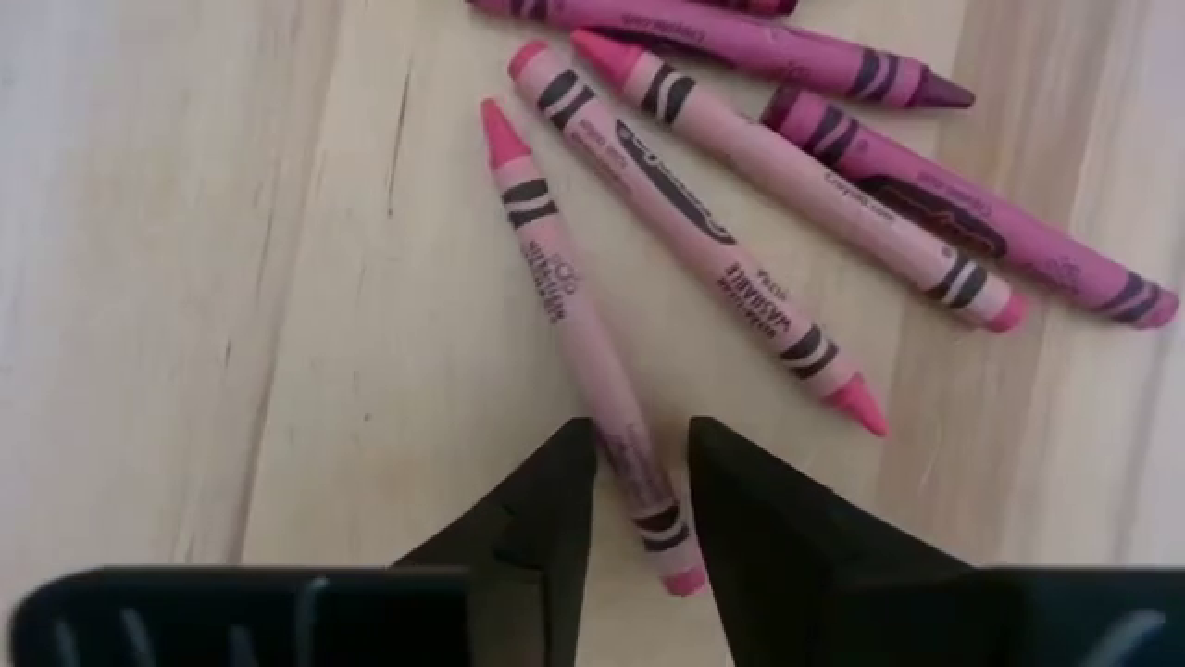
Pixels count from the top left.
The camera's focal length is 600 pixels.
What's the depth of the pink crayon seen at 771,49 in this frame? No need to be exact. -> approximately 10 cm
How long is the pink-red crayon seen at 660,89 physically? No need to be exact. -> approximately 9 cm
